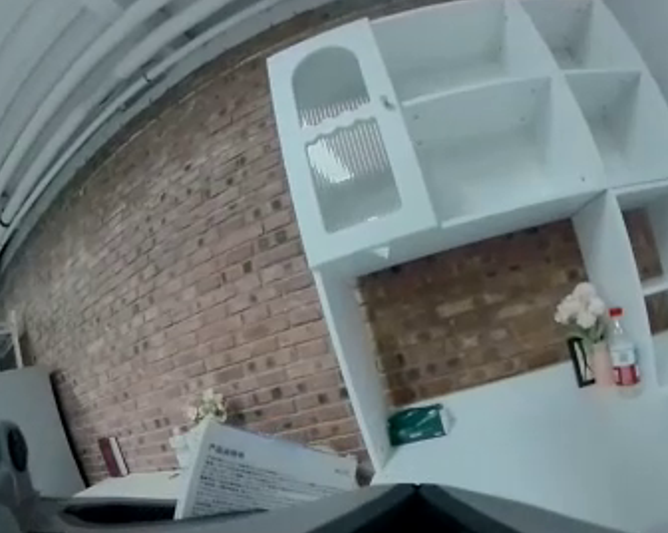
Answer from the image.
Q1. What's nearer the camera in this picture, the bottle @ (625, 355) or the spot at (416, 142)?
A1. bottle @ (625, 355)

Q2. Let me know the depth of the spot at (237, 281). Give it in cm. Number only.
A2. 116.7

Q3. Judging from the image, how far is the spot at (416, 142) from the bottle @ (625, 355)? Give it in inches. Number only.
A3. 31.7

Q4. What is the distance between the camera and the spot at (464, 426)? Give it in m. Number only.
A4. 0.686

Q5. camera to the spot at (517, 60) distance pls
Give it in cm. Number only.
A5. 73.7

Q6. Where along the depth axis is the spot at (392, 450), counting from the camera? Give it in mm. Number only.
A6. 701

